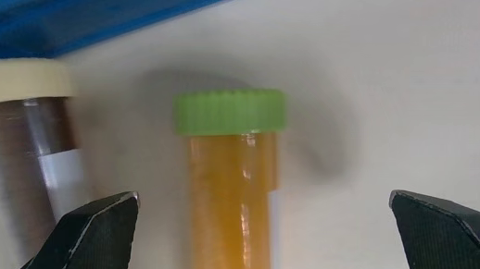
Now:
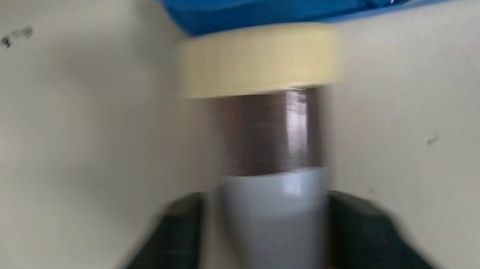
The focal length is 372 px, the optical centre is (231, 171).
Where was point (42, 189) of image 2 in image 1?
out of view
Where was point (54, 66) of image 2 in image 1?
out of view
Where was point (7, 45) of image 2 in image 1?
out of view
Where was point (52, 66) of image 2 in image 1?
out of view
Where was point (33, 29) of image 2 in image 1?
out of view
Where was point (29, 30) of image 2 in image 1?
out of view
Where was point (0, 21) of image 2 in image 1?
out of view
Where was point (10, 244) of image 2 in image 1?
out of view
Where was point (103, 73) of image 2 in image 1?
out of view
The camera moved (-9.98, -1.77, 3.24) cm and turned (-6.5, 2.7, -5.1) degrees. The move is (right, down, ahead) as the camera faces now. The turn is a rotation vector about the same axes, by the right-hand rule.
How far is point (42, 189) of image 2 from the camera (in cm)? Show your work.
In image 1: out of view, so can't triangulate
Depth ≈ 11.0 cm
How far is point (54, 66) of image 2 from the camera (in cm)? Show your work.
In image 1: out of view, so can't triangulate
Depth ≈ 10.1 cm
